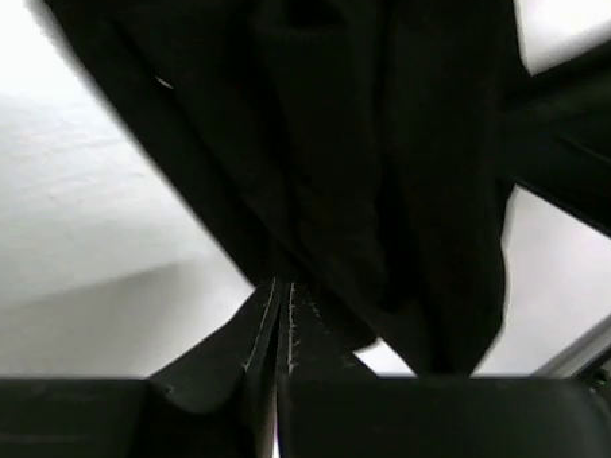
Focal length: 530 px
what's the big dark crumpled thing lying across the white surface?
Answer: it looks like a piece of black cloth, maybe a garment.
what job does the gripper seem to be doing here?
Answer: handling or folding dark cloth
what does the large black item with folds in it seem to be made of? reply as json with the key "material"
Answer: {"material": "fabric"}
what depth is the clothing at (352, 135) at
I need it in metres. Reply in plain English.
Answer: From the lens, the clothing at (352, 135) is about 0.180m away.
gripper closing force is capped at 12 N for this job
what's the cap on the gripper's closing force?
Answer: 12 N
